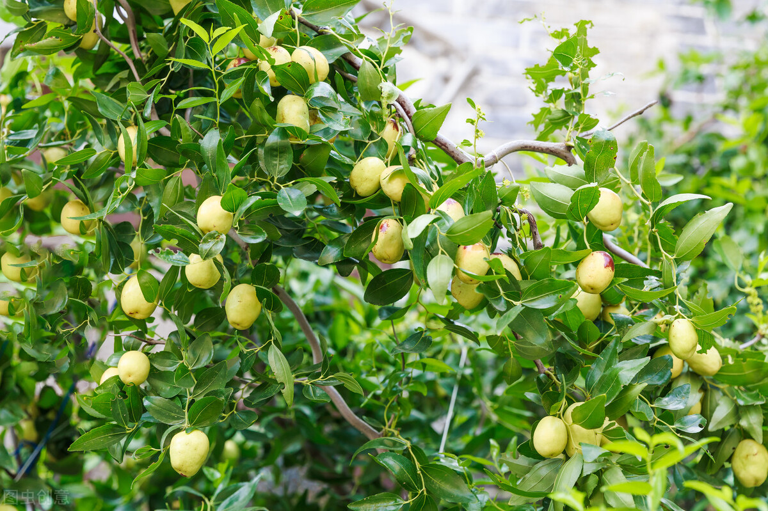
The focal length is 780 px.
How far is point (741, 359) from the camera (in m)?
0.75
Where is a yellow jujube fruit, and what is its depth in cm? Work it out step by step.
Pixel: (577, 433)
Opposite edges: (569, 406), (580, 451)
Size in the image = sqrt((580 - 569)^2 + (451 - 406)^2) = 46 px
Actual size ≈ 3.8 cm
Distance from the camera = focal length * actual size / size in the image = 780 * 3.8 / 46 = 64.4 cm
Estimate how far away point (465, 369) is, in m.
1.06
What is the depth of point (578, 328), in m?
0.68
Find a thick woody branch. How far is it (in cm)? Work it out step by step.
Pixel: (316, 355)
Opposite edges: (233, 231), (368, 438)
Size in the image = sqrt((368 - 233)^2 + (438 - 231)^2) = 247 px
Actual size ≈ 25.0 cm
Distance from the camera = focal length * actual size / size in the image = 780 * 25.0 / 247 = 78.9 cm
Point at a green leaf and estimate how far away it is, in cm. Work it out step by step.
Pixel: (281, 372)
Opposite edges: (272, 344), (292, 403)
Size in the image = sqrt((292 - 272)^2 + (403 - 344)^2) = 62 px
Actual size ≈ 5.0 cm
Distance from the camera = focal length * actual size / size in the image = 780 * 5.0 / 62 = 62.9 cm
